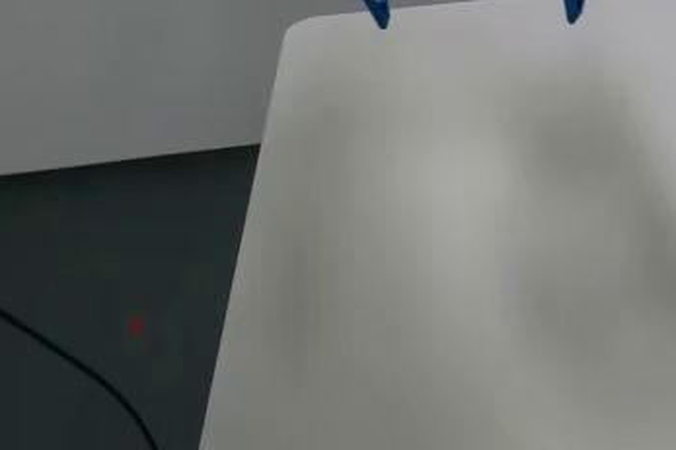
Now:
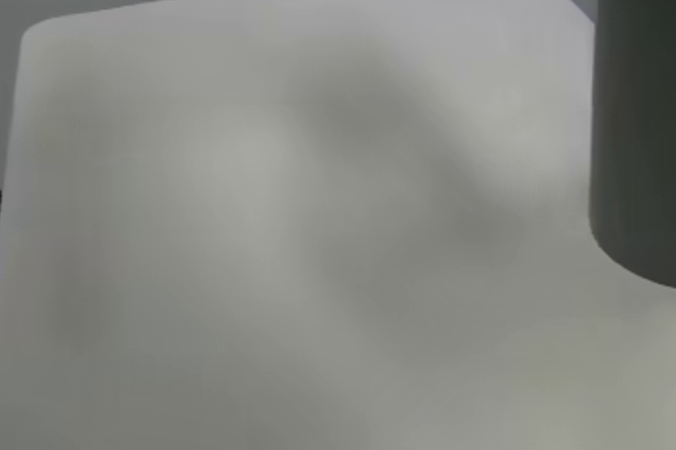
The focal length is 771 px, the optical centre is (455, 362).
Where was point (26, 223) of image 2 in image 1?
[270, 225]
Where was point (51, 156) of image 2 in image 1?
[297, 163]
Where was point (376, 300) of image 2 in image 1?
[566, 348]
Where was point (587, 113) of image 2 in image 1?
out of view
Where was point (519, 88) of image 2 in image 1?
out of view
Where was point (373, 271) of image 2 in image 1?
[567, 318]
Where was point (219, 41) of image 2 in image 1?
[457, 62]
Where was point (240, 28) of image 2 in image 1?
[478, 49]
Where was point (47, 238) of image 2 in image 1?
[285, 242]
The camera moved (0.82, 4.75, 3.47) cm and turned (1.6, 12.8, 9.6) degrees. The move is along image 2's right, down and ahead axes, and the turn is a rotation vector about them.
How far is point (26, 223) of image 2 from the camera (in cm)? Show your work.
Same point in image 1: (270, 225)
Lens distortion: small
With the camera's turn undone = (270, 225) rotated by (-1.6, -12.8, -9.6) degrees = (55, 287)
Parallax in y = 287 − 223 = 64 px
Pixels from centre = 287 − 362 = -75 px
Depth = (focal length × move down − pixels from centre × move ahead) / parallax = (771 × 4.75 − (-75) × 3.47) / 64 = (3662.25 − (-260.25)) / 64 = 3922.5 / 64 = 61.3 cm
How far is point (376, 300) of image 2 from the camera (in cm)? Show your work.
Same point in image 1: (566, 348)
Lens distortion: small
With the camera's turn undone = (566, 348) rotated by (-1.6, -12.8, -9.6) degrees = (392, 366)
Parallax in y = 366 − 300 = 66 px
Pixels from centre = 366 − 362 = 4 px
Depth = (focal length × move down − pixels from centre × move ahead) / parallax = (771 × 4.75 − 4 × 3.47) / 66 = (3662.25 − 13.88) / 66 = 3648.37 / 66 = 55.3 cm
